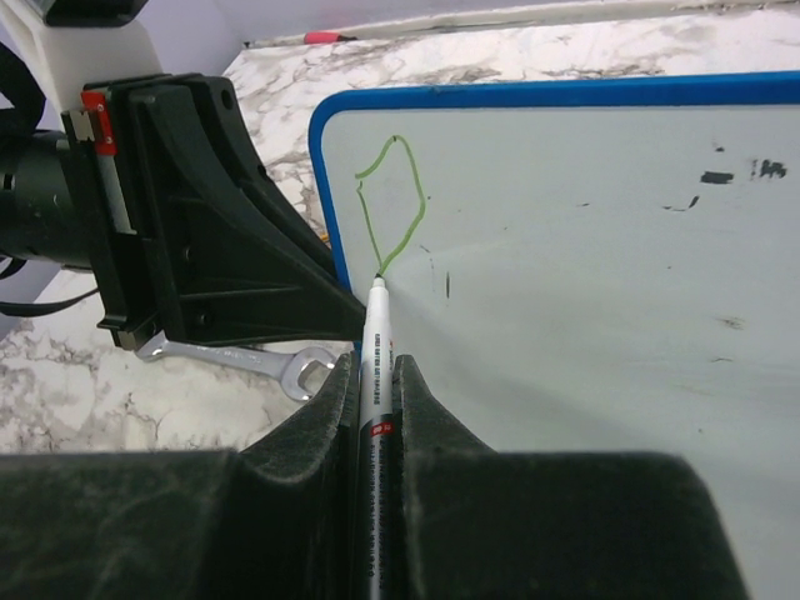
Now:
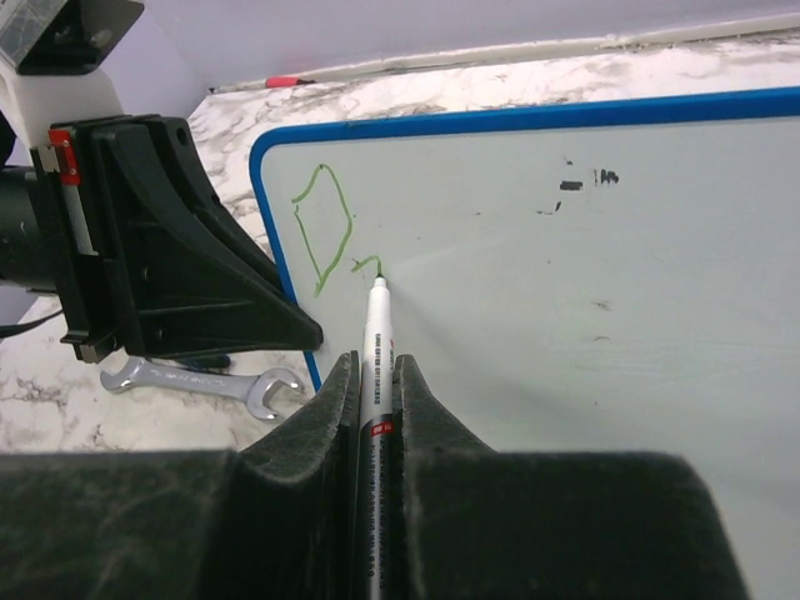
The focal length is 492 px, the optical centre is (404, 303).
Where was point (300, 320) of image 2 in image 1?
[353, 309]
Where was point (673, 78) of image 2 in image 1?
[765, 44]
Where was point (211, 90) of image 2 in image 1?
[246, 44]
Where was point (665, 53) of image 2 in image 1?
[756, 15]
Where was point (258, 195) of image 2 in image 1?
[316, 168]
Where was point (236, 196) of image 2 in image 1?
[272, 160]
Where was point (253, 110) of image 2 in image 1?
[290, 68]
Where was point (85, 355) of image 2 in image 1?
[123, 342]
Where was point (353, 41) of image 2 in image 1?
out of view
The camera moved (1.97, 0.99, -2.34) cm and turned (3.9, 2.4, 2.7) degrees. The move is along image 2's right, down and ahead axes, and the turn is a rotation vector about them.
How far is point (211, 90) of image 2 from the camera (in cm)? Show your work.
Same point in image 1: (246, 44)
Lens distortion: small
Without the rotation = (246, 44) rotated by (-3.9, -2.4, -2.7) degrees = (217, 90)
Disparity in x = 217 − 211 = 6 px, too small to triangulate
Depth by eye ≈ 79.3 cm
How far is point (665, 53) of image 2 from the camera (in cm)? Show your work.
Same point in image 1: (756, 15)
Lens distortion: small
Without the rotation = (756, 15) rotated by (-3.9, -2.4, -2.7) degrees = (702, 51)
Disparity in x = 702 − 665 = 37 px
Pixels from centre = 702 − 404 = 298 px
Depth = (focal length × move right − pixels from centre × move ahead) ÷ disparity = (492 × 1.97 − 298 × (-2.34)) ÷ 37 = (969.24 − (-697.32)) ÷ 37 = 1666.56 ÷ 37 = 45.0 cm
